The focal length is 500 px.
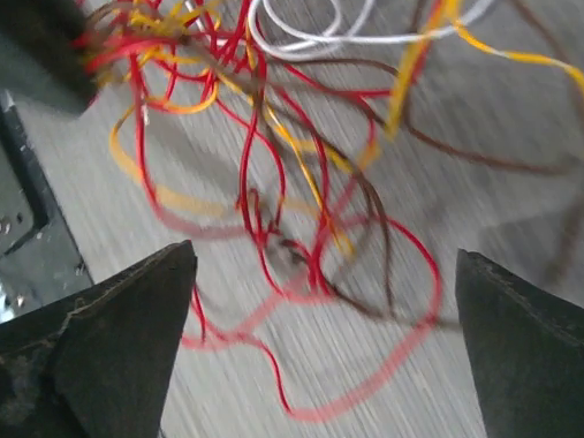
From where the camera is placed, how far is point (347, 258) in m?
0.185

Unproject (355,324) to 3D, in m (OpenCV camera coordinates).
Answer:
(0.025, 0.040, 0.190)

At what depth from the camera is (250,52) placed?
186 millimetres

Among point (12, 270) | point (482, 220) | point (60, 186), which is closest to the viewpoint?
point (482, 220)

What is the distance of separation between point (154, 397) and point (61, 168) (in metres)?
0.204

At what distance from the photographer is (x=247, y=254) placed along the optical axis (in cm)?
21.6

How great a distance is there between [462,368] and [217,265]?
0.115 m

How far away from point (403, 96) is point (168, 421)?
0.225m

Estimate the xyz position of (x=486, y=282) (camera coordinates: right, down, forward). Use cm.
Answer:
(4.5, 1.5, 11.2)

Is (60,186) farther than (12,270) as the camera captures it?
No

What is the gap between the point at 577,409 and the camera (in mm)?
71

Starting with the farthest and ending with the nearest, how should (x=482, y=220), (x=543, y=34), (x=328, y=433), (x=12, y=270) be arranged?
(x=12, y=270) → (x=328, y=433) → (x=482, y=220) → (x=543, y=34)

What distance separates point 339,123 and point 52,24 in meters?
0.094

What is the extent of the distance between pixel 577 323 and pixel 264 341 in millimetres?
155

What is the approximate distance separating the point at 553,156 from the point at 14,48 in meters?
0.133

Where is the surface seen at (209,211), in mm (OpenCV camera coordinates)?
(-36, -3, 223)

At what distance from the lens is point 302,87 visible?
177 millimetres

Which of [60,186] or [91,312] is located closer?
[91,312]

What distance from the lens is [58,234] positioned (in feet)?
0.997

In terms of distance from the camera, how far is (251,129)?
0.194 metres

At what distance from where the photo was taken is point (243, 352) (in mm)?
233

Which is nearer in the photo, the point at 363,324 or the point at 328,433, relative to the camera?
the point at 363,324

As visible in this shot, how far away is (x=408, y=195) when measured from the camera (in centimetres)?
16.3
